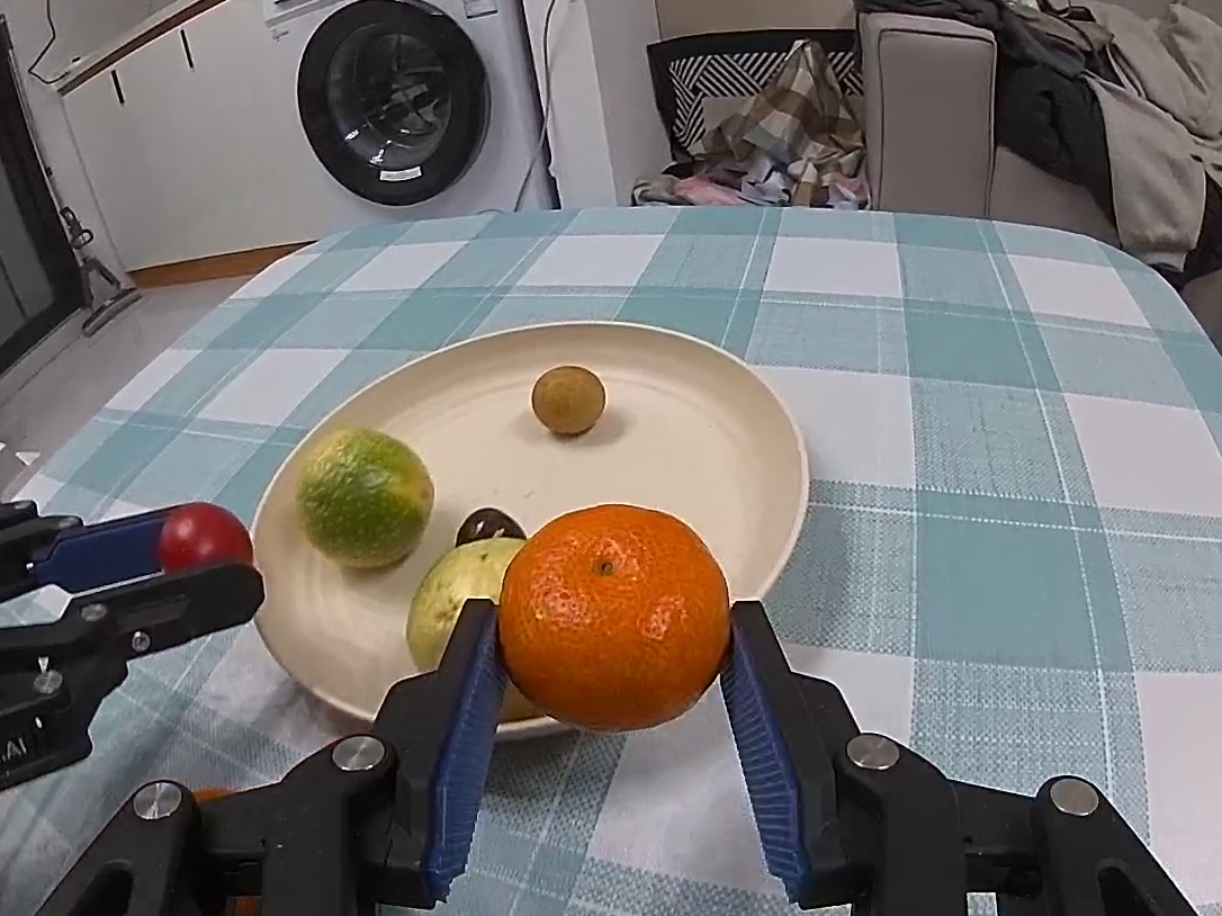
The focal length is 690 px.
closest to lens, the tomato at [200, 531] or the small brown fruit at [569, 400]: the tomato
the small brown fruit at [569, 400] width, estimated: 3 centimetres
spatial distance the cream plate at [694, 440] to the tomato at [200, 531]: 18 centimetres
